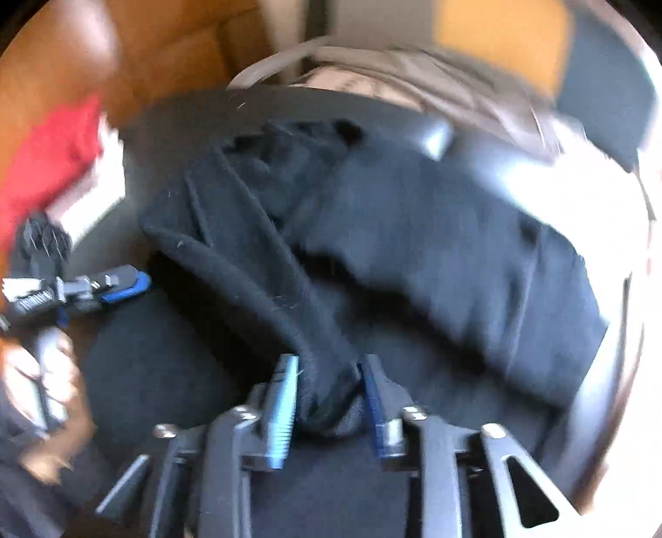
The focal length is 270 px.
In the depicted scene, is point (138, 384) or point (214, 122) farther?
point (214, 122)

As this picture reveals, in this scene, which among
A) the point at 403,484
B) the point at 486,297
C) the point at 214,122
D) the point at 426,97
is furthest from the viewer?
the point at 426,97

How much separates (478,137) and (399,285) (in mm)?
293

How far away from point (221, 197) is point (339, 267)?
0.14 metres

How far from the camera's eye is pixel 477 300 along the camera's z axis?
0.17m

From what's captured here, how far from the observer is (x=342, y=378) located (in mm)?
159

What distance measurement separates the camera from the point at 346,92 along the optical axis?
39.5 centimetres

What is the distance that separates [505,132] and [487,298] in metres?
0.51

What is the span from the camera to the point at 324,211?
216mm

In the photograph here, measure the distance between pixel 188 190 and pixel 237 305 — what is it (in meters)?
0.16

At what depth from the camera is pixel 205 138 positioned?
0.37 meters

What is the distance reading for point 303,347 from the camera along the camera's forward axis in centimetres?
16.0

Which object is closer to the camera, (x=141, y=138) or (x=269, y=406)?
(x=269, y=406)

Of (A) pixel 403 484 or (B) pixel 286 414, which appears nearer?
(B) pixel 286 414

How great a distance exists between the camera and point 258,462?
5.8 cm

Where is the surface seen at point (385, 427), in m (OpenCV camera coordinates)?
(0.017, 0.048, 0.070)

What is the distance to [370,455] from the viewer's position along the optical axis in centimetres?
14.0

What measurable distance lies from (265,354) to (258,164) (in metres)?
0.20

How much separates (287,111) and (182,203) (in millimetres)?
242

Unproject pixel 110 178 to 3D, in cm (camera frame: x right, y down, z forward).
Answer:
(-34.2, -15.2, 29.4)

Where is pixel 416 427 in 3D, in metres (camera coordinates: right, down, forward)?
(0.026, 0.046, 0.066)

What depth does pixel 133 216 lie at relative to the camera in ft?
0.99

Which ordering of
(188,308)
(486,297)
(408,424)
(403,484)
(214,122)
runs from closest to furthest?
1. (408,424)
2. (403,484)
3. (486,297)
4. (188,308)
5. (214,122)
